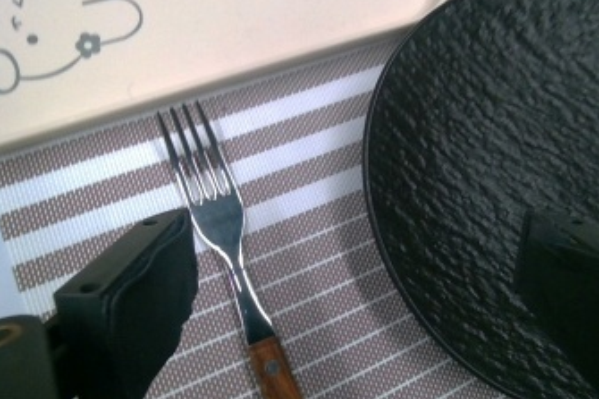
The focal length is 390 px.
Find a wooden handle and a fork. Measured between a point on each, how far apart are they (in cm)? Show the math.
Wooden handle: pixel (279, 387), depth ≈ 15.7 cm
Fork: pixel (204, 181), depth ≈ 17.4 cm
Difference in the image plane ≈ 9.1 cm
Depth difference = 17.4 − 15.7 = 1.7 cm
Distance = √(difference in the image plane² + depth difference²) = √(9.1² + 1.7²) = 9.3 cm
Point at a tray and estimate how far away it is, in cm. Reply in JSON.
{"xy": [70, 58], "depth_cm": 17.4}
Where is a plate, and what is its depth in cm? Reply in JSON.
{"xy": [533, 113], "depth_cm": 19.7}
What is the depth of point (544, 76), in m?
0.201
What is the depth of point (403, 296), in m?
0.156
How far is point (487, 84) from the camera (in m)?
0.193
